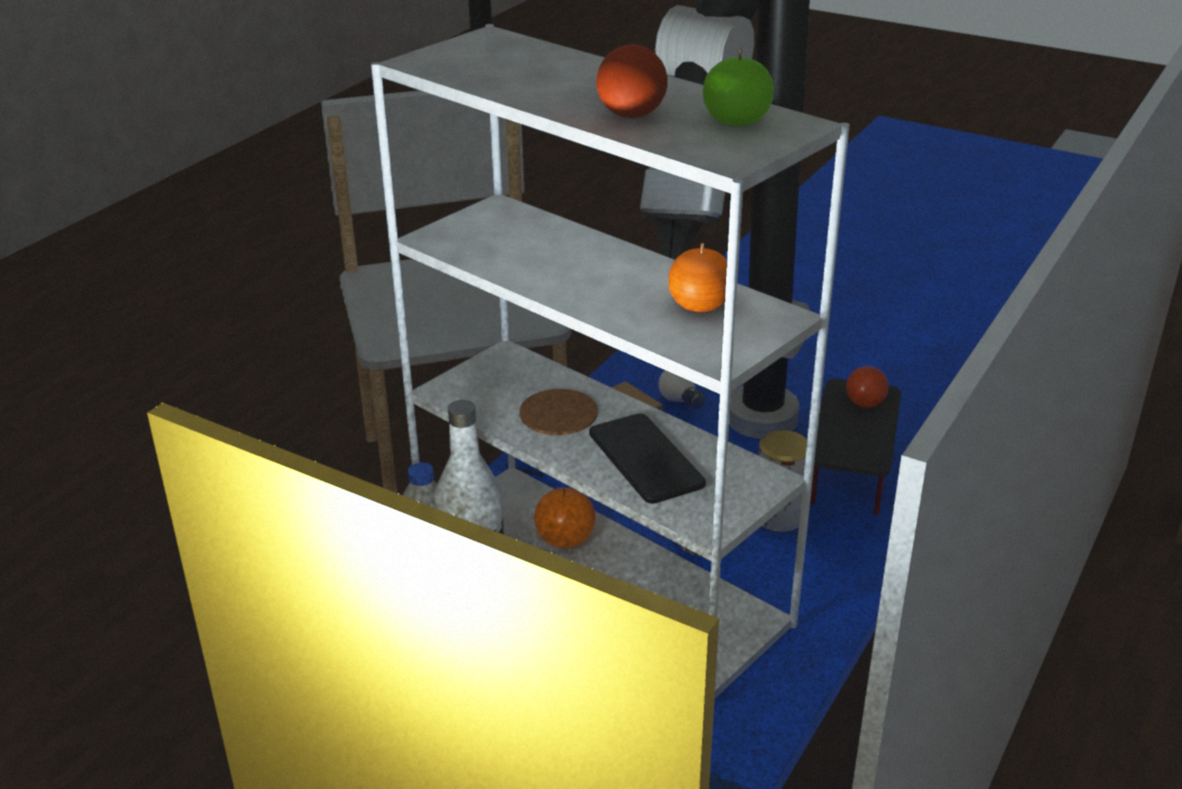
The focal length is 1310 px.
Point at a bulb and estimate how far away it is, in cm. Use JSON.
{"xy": [680, 390], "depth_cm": 193.2}
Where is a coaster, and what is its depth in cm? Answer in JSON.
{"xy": [558, 411], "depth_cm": 155.1}
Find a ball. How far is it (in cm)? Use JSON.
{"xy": [867, 386], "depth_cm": 176.7}
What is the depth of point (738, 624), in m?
1.547
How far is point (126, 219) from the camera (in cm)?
422.4
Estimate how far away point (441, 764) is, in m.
1.282
